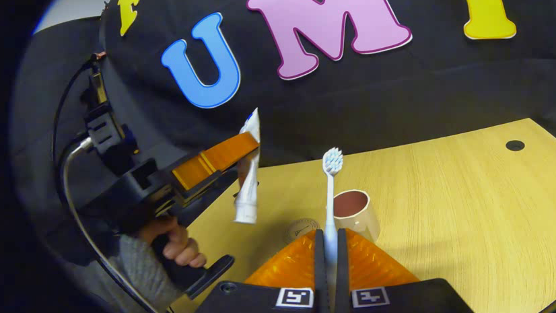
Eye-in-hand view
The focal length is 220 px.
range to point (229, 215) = 68 centimeters
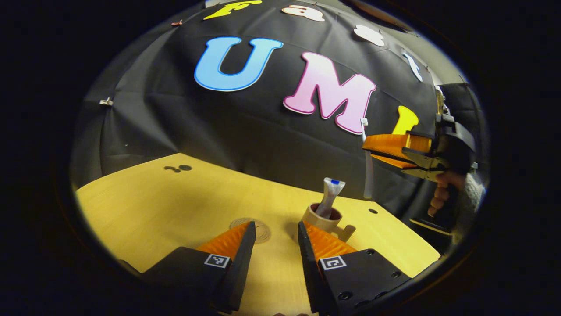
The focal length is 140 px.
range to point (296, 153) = 54 centimeters
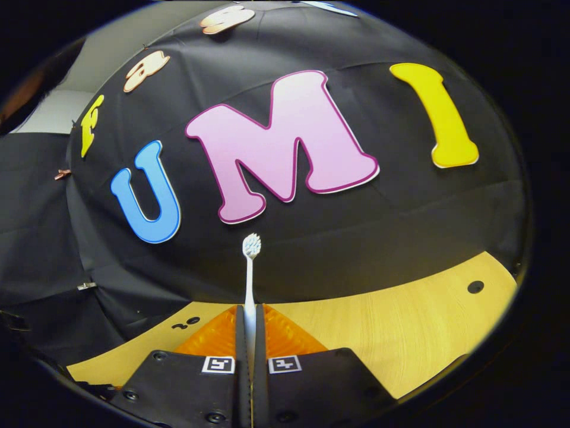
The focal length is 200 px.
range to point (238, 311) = 11 centimeters
